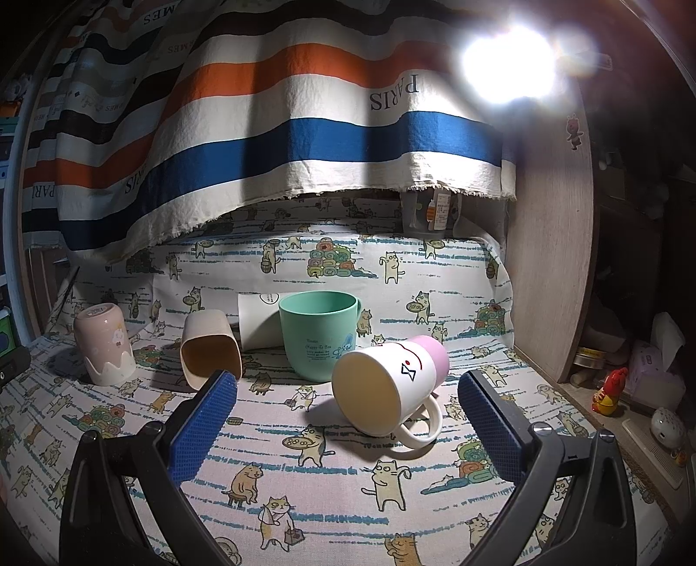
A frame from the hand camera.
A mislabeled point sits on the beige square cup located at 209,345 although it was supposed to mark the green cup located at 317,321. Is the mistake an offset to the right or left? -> left
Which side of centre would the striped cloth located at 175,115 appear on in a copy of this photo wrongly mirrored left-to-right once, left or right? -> right
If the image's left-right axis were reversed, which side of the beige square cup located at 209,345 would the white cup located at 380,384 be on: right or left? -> left
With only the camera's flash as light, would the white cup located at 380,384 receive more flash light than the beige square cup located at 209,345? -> yes
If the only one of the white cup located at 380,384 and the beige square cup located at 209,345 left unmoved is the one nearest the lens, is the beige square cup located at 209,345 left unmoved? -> no
